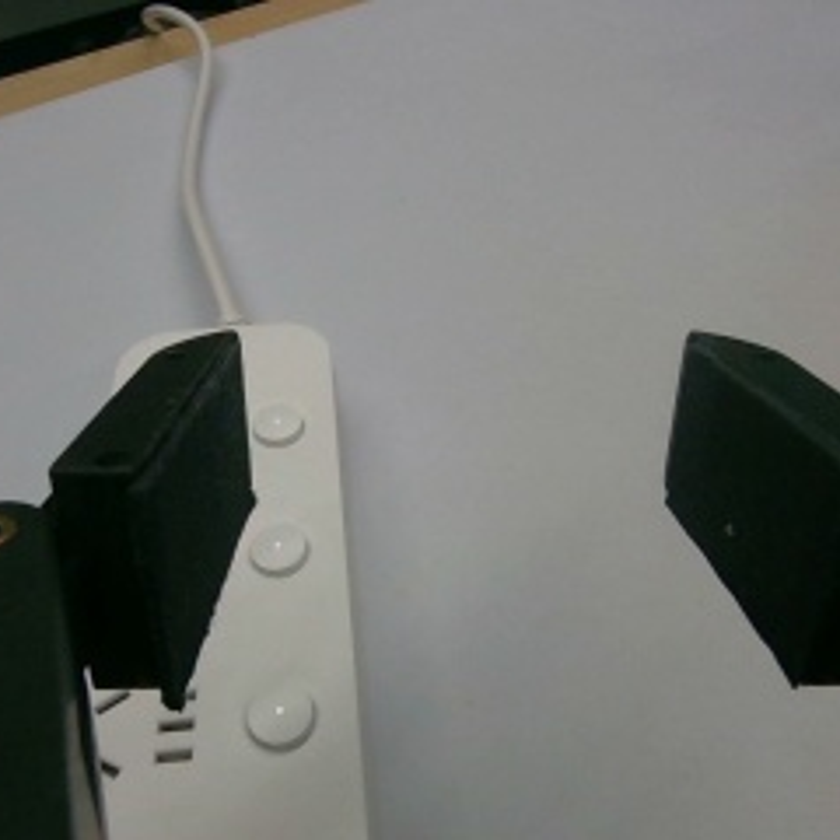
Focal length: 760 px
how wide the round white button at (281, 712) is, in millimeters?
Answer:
14 mm
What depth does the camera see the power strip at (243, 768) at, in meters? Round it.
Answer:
0.16 m
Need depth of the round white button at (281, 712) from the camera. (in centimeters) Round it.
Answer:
17 cm
